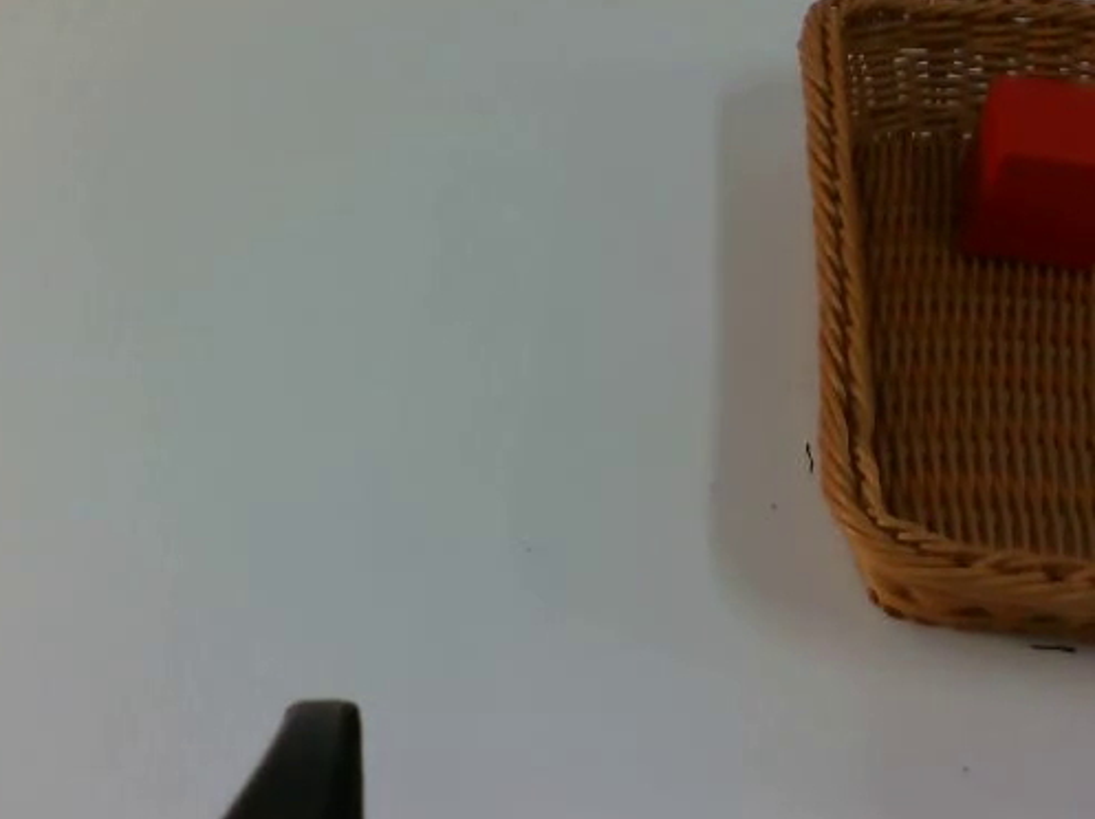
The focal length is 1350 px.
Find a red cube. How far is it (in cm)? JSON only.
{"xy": [1030, 210], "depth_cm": 50.4}
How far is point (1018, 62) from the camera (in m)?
0.563
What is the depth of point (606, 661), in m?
0.442
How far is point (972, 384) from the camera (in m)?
0.491
